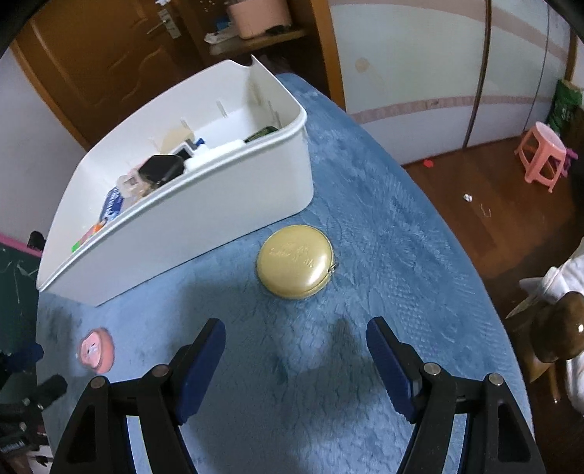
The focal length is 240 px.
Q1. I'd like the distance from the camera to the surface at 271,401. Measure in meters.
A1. 0.125 meters.

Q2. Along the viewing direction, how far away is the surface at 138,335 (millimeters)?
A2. 171 millimeters.

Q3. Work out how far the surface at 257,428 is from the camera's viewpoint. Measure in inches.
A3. 4.6 inches.

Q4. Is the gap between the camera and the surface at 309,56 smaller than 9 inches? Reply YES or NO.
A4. NO.

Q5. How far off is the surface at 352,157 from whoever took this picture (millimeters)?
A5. 210 millimeters.

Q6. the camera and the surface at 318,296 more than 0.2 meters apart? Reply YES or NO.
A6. NO.

